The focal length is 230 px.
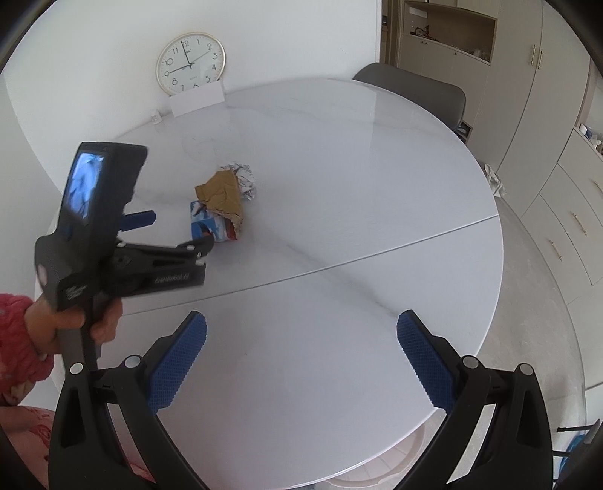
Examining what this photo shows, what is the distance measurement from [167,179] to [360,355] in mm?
469

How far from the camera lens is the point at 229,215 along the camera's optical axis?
10.40 inches

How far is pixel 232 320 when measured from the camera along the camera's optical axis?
0.816 ft

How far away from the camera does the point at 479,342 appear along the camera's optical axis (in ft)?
0.68

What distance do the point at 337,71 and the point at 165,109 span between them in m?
0.69

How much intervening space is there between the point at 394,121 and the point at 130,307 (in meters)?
0.68

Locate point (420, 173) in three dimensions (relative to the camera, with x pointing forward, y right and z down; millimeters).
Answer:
(376, 221, -140)

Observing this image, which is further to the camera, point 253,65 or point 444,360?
point 253,65

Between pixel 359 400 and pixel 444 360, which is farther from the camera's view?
pixel 359 400

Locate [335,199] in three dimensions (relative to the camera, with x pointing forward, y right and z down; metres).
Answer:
(0.343, 0.052, -0.073)

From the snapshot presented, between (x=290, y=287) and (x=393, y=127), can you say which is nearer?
(x=290, y=287)

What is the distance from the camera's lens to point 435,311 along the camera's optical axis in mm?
238

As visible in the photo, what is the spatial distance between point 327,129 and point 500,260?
0.44 m

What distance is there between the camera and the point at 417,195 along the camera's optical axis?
0.34 meters

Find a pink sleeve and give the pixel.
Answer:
[17,339]

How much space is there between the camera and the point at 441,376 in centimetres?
6.3

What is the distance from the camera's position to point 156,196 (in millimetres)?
384

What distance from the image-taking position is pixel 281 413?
0.19 m
